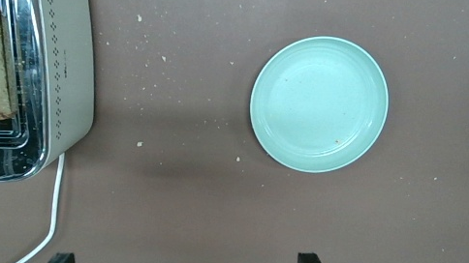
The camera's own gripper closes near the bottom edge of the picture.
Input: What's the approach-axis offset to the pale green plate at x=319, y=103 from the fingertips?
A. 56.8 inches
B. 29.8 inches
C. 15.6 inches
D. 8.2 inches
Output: C. 15.6 inches
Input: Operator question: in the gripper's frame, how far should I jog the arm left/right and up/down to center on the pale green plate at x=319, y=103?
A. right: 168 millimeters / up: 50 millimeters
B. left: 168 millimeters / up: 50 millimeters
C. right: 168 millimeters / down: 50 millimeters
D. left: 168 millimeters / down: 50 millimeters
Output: A. right: 168 millimeters / up: 50 millimeters
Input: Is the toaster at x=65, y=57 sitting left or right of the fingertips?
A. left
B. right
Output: A. left
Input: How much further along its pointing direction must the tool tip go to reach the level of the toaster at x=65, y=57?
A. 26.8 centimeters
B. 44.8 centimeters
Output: A. 26.8 centimeters
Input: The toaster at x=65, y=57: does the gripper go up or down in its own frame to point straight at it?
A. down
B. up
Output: B. up
